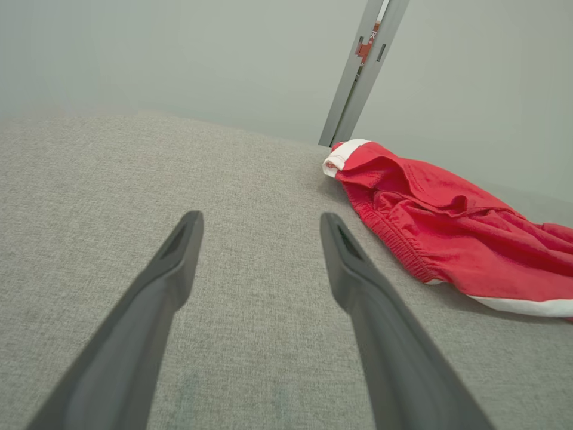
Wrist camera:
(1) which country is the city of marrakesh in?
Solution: morocco
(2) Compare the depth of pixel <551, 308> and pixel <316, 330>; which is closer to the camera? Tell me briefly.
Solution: Pixel <316, 330> is in front.
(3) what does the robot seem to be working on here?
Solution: probably handling or folding clothing
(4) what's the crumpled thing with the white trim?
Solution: it looks like a red piece of clothing with white edging.
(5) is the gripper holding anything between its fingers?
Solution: no, it's empty
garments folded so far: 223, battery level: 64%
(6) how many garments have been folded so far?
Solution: 223 garments
